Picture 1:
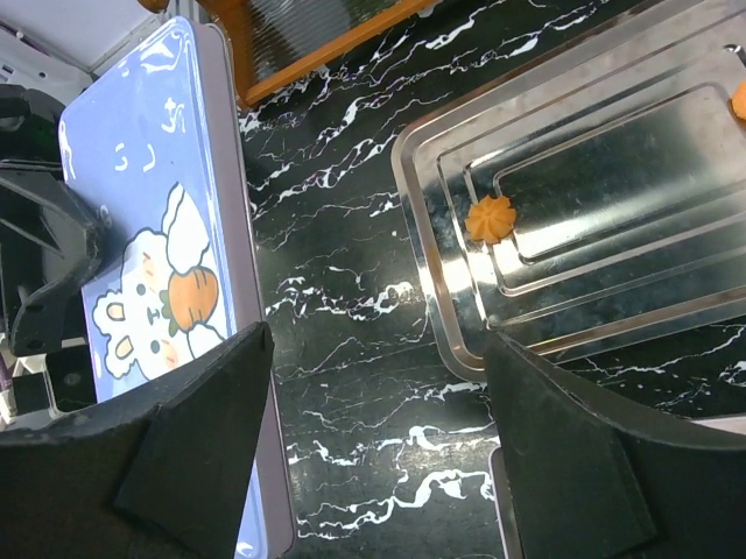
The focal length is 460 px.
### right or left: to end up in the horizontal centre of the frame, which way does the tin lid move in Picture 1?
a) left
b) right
b)

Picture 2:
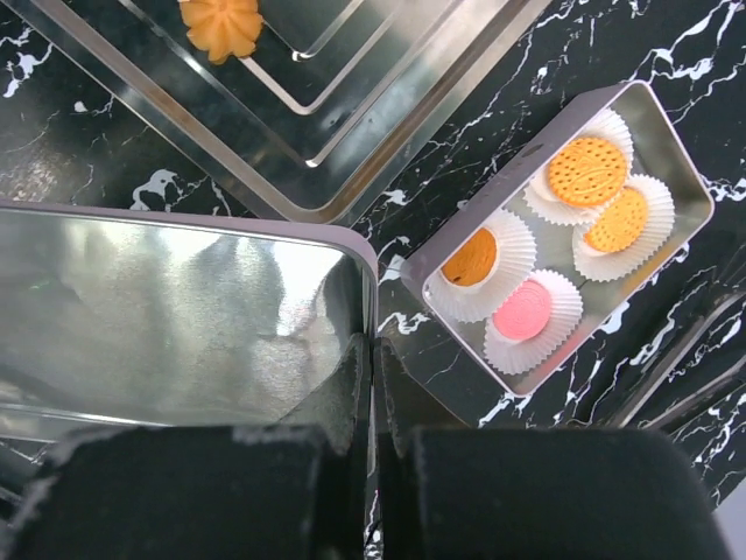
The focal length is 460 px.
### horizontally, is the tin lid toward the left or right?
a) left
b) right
a)

